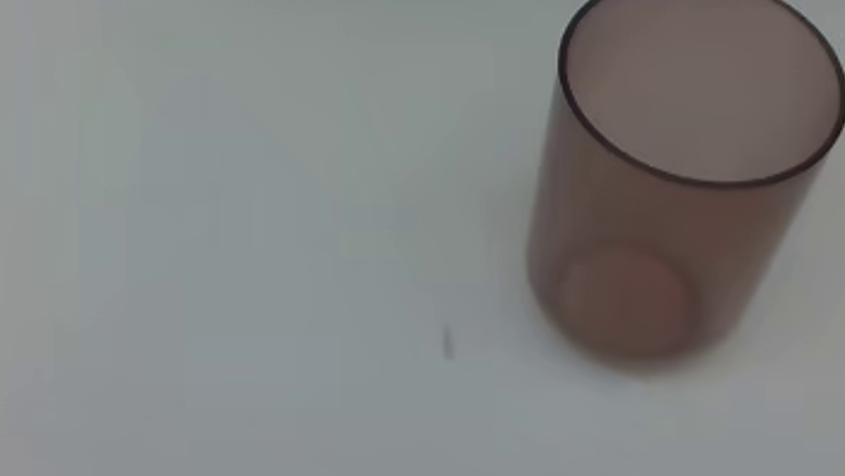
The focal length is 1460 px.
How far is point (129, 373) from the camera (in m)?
0.403
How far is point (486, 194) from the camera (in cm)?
44.6
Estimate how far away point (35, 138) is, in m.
0.451
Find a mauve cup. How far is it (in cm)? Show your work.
Position in the image: (703, 95)
Opposite edges: (544, 147), (804, 188)
Size in pixels = √((804 − 544)² + (188 − 147)²) = 263 px
Physical size ≈ 6.4 cm
Distance from the camera = focal length × physical size ÷ size in pixels = 1460 × 6.4 ÷ 263 = 35.5 cm
